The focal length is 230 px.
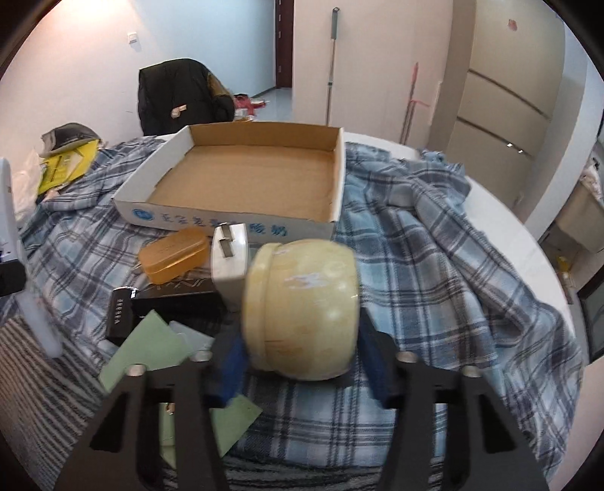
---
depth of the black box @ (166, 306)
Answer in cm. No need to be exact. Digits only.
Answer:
13
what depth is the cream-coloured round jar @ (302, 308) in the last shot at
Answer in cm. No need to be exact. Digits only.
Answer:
9
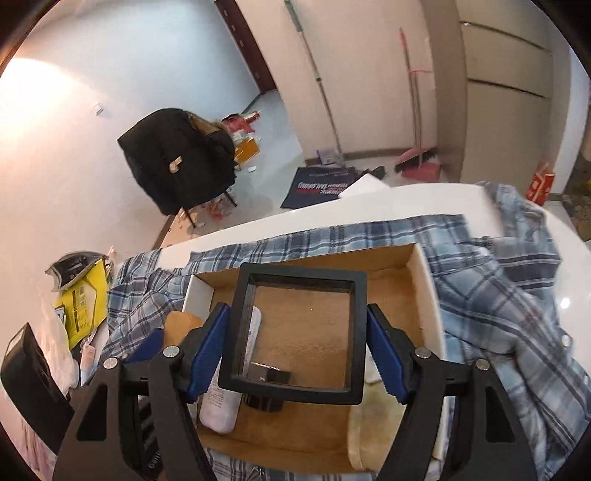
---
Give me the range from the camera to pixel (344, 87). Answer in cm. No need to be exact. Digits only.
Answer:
104
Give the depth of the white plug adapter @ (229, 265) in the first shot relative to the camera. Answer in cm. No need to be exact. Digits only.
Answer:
13
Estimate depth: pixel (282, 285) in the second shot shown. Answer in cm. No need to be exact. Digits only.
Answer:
12
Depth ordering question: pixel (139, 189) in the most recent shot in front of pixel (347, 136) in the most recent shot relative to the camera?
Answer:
No.
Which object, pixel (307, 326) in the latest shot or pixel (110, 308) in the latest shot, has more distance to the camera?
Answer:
pixel (110, 308) in the latest shot
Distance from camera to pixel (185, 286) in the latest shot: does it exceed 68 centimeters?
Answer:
No.
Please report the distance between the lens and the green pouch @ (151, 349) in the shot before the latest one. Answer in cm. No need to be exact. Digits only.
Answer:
11
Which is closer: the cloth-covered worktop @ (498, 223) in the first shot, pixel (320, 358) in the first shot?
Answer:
pixel (320, 358) in the first shot
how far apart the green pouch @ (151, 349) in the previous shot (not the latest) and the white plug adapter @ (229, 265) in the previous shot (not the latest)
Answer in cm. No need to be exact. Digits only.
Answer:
8
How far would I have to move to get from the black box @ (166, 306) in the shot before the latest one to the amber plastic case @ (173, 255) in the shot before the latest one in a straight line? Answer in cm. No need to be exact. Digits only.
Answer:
4
